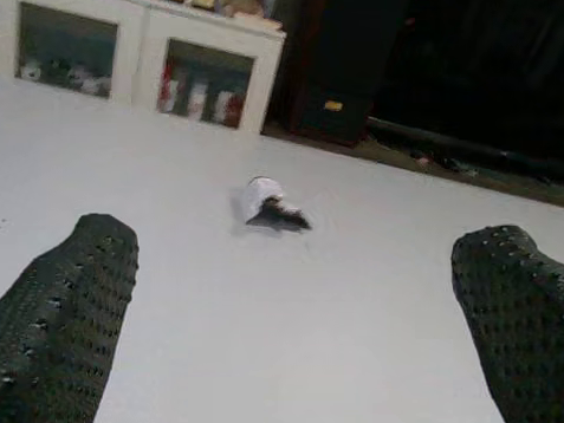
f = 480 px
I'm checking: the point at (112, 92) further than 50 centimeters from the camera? Yes.
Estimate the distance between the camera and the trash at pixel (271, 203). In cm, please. 47.7 centimeters.
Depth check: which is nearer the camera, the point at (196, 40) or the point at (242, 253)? The point at (242, 253).
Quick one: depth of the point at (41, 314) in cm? 6.4 centimeters.
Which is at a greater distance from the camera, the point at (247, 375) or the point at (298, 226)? The point at (298, 226).
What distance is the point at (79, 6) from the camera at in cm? 108.0 centimeters.
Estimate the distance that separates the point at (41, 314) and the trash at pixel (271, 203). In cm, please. 41.5 centimeters.
